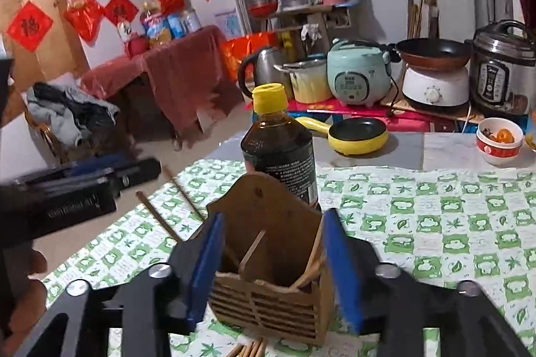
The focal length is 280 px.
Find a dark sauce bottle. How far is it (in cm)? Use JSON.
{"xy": [276, 147], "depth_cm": 26.7}
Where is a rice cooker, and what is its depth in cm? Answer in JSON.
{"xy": [363, 70], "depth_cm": 82.2}
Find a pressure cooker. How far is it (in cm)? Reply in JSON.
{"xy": [503, 59], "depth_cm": 56.4}
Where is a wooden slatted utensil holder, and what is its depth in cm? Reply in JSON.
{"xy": [278, 292], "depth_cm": 23.0}
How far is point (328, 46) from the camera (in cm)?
192.5
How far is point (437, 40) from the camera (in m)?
0.80
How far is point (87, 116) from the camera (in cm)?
156.7
